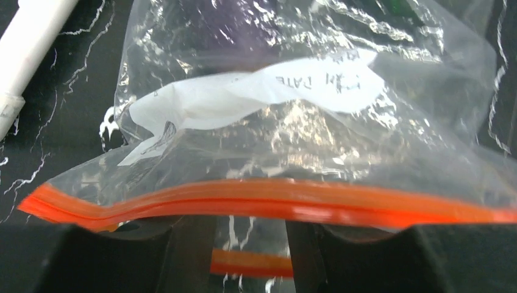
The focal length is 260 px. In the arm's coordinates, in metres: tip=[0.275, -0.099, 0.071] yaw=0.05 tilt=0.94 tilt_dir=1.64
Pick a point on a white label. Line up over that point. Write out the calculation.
White label: at (262, 91)
Going straight down, the gripper lands at: (249, 180)
Offset right in the picture ≈ 0.008 m
Offset up in the picture ≈ 0.063 m
Picture right, in the arm's axes = (cos(yaw), sin(yaw)) = (cos(0.05), sin(0.05)) = (0.999, 0.050)
Picture up, in the arm's axes = (-sin(yaw), cos(yaw)) = (-0.050, 0.999)
Move = offset right × picture right + offset up × picture up = 0.008 × (0.999, 0.050) + 0.063 × (-0.050, 0.999) = (0.005, 0.063) m
Target = tip + move = (0.275, -0.099) + (0.005, 0.063) = (0.280, -0.036) m
Length of the move = √(0.005² + 0.063²) = 0.063 m
Already lined up (within 0.02 m)? 0.063 ≥ 0.02, so no
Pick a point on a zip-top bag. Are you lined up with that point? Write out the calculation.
Zip-top bag: at (292, 122)
Going straight down, the gripper lands at: (249, 180)
Offset right in the picture ≈ 0.030 m
Offset up in the picture ≈ 0.041 m
Picture right, in the arm's axes = (cos(yaw), sin(yaw)) = (cos(0.05), sin(0.05)) = (0.999, 0.050)
Picture up, in the arm's axes = (-sin(yaw), cos(yaw)) = (-0.050, 0.999)
Move = offset right × picture right + offset up × picture up = 0.030 × (0.999, 0.050) + 0.041 × (-0.050, 0.999) = (0.028, 0.042) m
Target = tip + move = (0.275, -0.099) + (0.028, 0.042) = (0.303, -0.057) m
Length of the move = √(0.028² + 0.042²) = 0.050 m
Lined up (within 0.02 m)? 0.050 ≥ 0.02, so no
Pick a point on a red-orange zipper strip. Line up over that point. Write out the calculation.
Red-orange zipper strip: at (292, 204)
Going straight down, the gripper lands at: (249, 180)
Offset right in the picture ≈ 0.018 m
Offset up in the picture ≈ -0.006 m
Picture right, in the arm's axes = (cos(yaw), sin(yaw)) = (cos(0.05), sin(0.05)) = (0.999, 0.050)
Picture up, in the arm's axes = (-sin(yaw), cos(yaw)) = (-0.050, 0.999)
Move = offset right × picture right + offset up × picture up = 0.018 × (0.999, 0.050) + (-0.006) × (-0.050, 0.999) = (0.018, -0.005) m
Target = tip + move = (0.275, -0.099) + (0.018, -0.005) = (0.293, -0.104) m
Length of the move = √(0.018² + (-0.005)²) = 0.019 m
Already lined up (within 0.02 m)? 0.019 < 0.02, so yes
